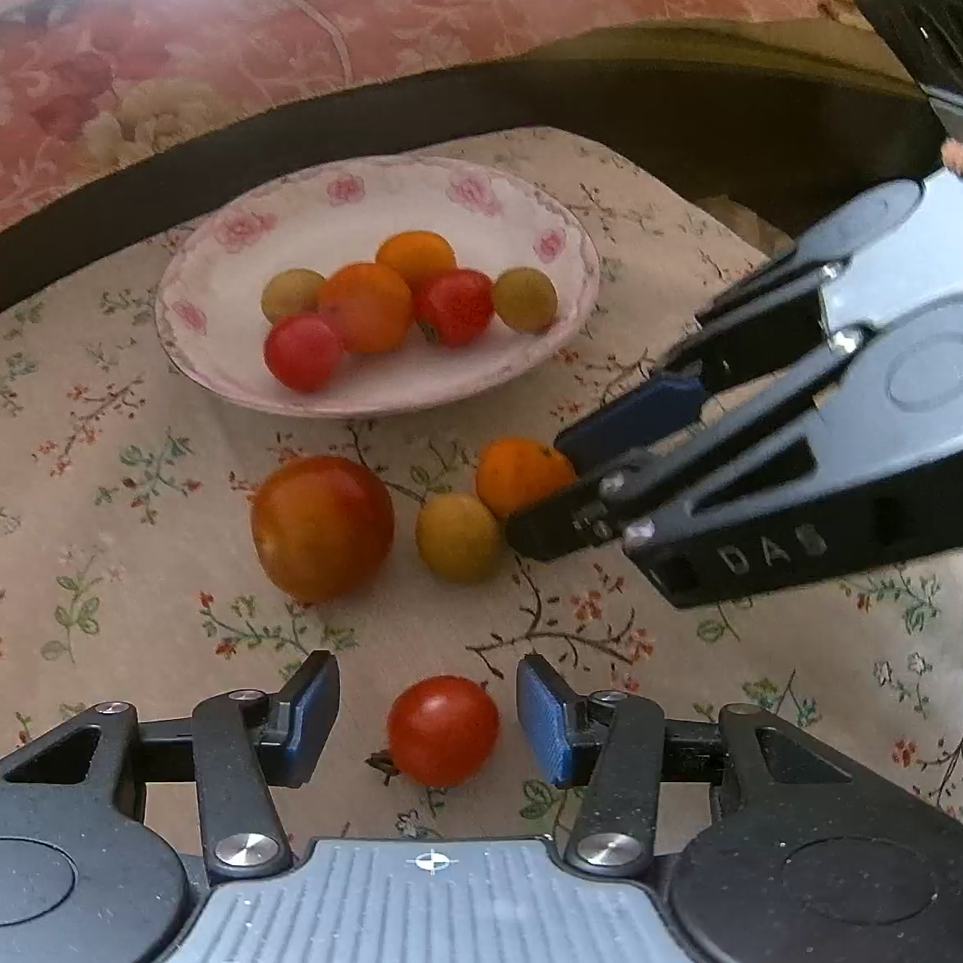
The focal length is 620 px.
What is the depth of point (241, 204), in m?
0.264
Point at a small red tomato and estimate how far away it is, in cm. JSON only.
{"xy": [443, 730], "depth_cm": 14.3}
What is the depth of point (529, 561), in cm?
19.8
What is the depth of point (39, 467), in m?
0.223
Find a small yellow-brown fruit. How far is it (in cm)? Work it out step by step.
Pixel: (458, 537)
Edges: (447, 493), (471, 584)
Size in the image = √((471 − 447)² + (584 − 493)²) = 94 px
True size ≈ 2.8 cm
Depth = focal length × true size ÷ size in the image = 620 × 2.8 ÷ 94 = 18.5 cm
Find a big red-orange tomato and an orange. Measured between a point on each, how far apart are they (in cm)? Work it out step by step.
Big red-orange tomato: at (324, 527), depth ≈ 16.8 cm
Orange: at (521, 474), depth ≈ 18.5 cm
Gap across the image ≈ 5.9 cm
Depth gap = 18.5 − 16.8 = 1.7 cm
Straight-line distance = √(gap across the image² + depth gap²) = √(5.9² + 1.7²) = 6.1 cm
